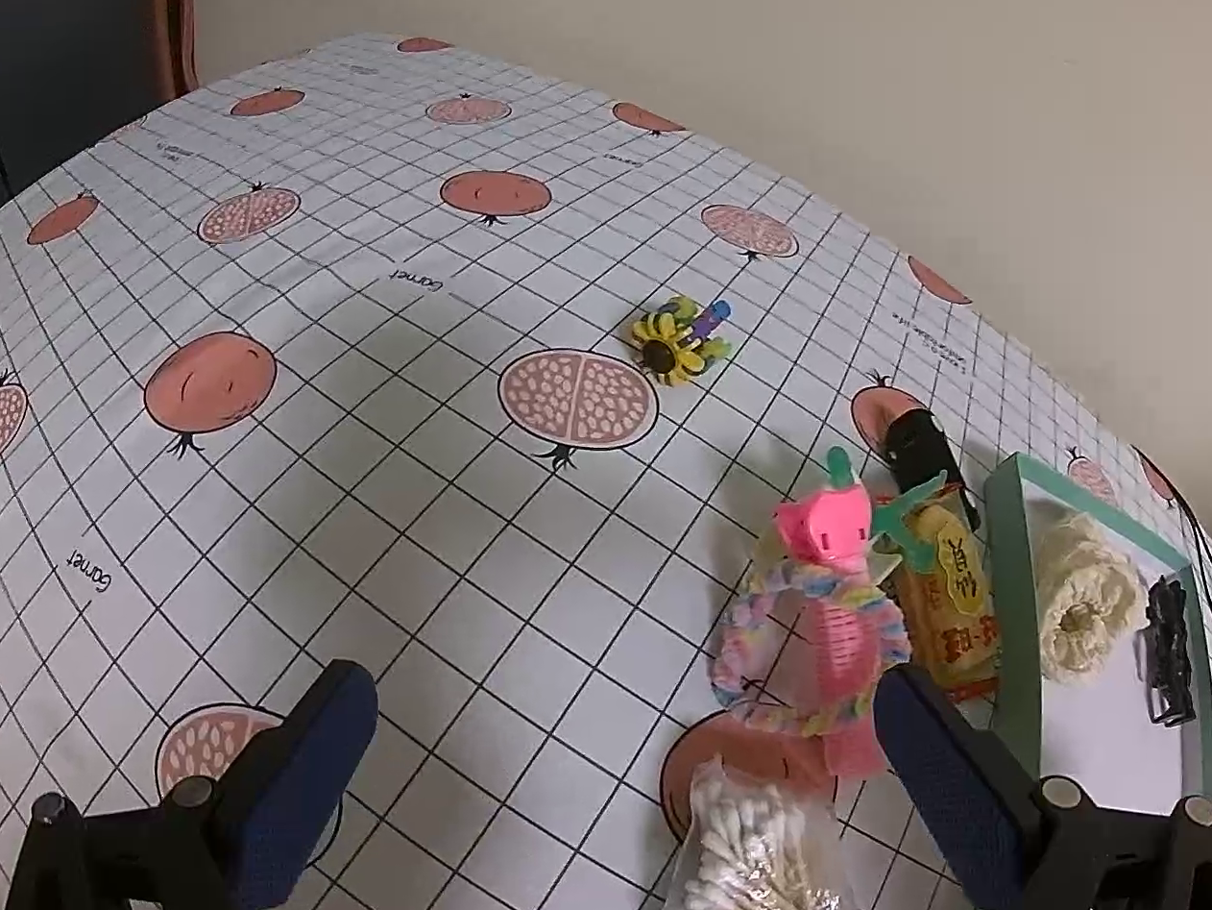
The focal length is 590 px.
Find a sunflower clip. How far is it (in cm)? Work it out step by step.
Location: (674, 342)
Edges: (667, 301), (704, 370)
Span in the image = sqrt((704 - 667)^2 + (370 - 301)^2) = 78 px
True span: about 3.6 cm
Distance = focal length * true span / span in the image = 590 * 3.6 / 78 = 27.2 cm
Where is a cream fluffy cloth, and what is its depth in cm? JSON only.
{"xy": [1085, 585], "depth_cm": 23.7}
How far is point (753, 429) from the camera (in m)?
0.278
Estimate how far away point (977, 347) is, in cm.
38.2
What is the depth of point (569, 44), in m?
0.478
